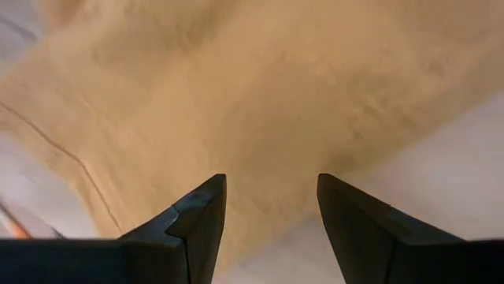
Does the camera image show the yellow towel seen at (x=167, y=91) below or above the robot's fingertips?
above
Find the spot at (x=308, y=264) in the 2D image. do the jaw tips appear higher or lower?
higher
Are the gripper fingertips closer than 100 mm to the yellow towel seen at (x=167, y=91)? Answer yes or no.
yes
